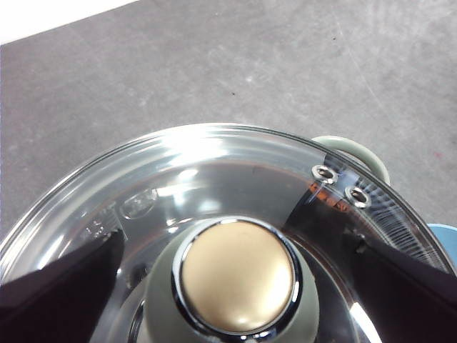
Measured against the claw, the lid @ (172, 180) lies left.
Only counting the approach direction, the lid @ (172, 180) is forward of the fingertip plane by 8 centimetres.
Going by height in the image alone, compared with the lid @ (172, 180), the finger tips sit lower.
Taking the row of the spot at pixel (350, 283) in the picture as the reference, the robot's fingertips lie above it.
